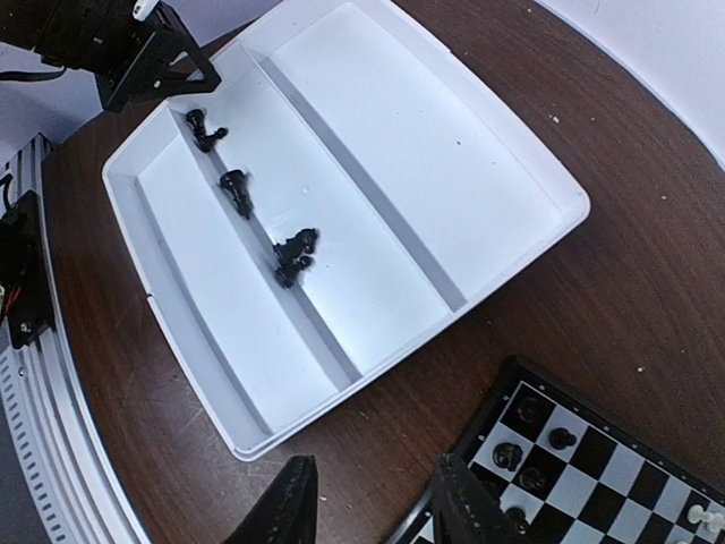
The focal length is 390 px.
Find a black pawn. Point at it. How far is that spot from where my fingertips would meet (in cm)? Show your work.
Where the fingertips would meet: pixel (374, 475), depth ≈ 9.2 cm
Black pawn: pixel (288, 272), depth ≈ 26.1 cm
Forward = object depth - fingertip depth = 26.1 - 9.2 = 16.9 cm
Right of the fingertips ≈ -5.7 cm
Down from the fingertips ≈ -5.2 cm
Straight-line distance = √(forward² + right² + down²) = √(16.9² + (-5.7)² + (-5.2)²) = 18.6 cm
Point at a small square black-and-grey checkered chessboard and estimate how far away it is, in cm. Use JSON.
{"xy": [610, 492], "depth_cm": 20.8}
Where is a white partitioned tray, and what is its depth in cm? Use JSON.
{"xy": [368, 141], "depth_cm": 26.5}
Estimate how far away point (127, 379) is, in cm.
27.6
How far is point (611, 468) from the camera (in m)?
0.215
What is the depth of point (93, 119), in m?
0.392
